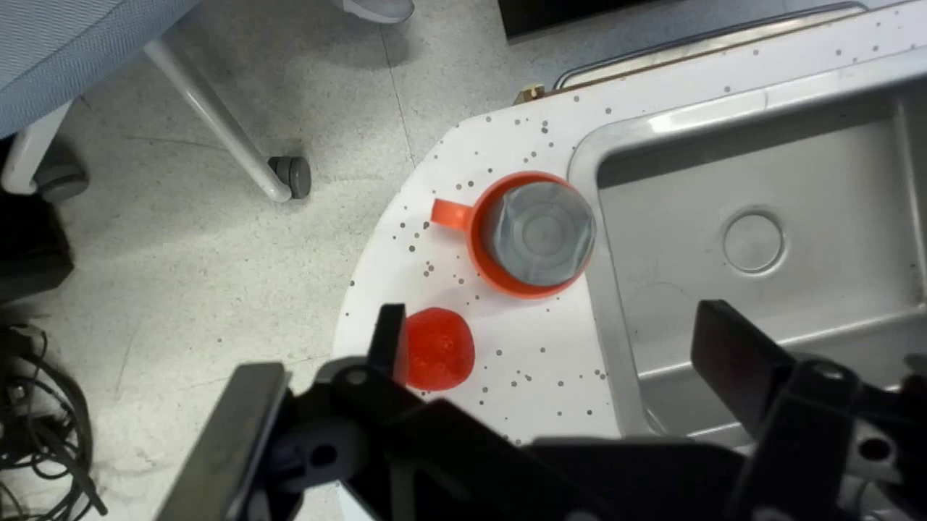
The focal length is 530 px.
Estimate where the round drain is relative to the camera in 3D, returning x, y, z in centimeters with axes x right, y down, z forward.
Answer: (19.1, -1.7, 34.7)
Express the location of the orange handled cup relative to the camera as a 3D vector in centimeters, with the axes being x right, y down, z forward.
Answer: (2.6, -1.5, 22.0)
